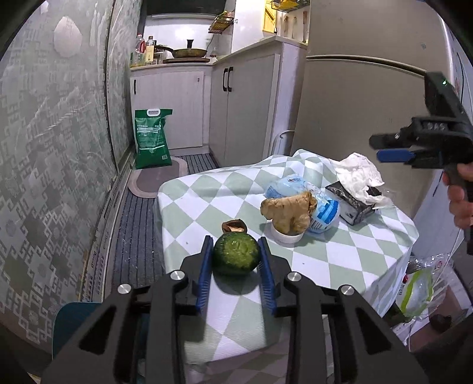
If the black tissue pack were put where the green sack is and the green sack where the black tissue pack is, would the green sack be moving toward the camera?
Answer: Yes.
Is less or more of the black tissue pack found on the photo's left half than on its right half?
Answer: Less.
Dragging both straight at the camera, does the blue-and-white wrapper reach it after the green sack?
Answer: No.
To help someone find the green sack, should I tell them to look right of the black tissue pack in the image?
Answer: No.
